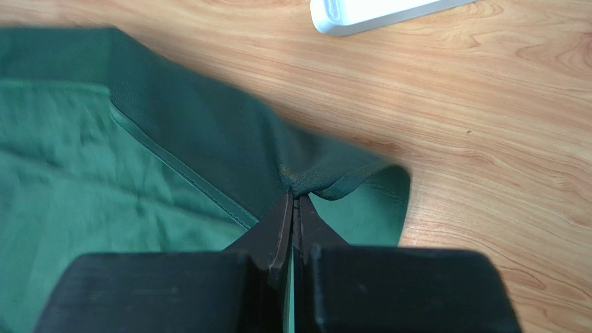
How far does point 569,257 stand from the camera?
0.693 feet

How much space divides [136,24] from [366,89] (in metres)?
0.232

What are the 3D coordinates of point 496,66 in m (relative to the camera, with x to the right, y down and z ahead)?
(0.150, -0.073, 0.217)

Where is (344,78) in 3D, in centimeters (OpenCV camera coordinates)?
(4.3, -7.2, 24.4)

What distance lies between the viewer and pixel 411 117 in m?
0.233

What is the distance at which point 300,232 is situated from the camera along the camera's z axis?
93 millimetres

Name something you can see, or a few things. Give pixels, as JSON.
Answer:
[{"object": "napkin", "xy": [104, 173]}]

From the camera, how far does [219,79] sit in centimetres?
27.1

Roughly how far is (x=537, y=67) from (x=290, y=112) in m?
0.184

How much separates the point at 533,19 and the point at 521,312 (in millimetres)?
214

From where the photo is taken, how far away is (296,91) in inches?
10.04

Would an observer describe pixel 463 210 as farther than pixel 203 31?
No

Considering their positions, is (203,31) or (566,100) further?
(203,31)

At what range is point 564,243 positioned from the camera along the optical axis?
0.212 metres

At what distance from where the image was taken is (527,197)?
21.6 cm

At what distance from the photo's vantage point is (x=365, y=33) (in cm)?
23.9

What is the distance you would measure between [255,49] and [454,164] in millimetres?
189
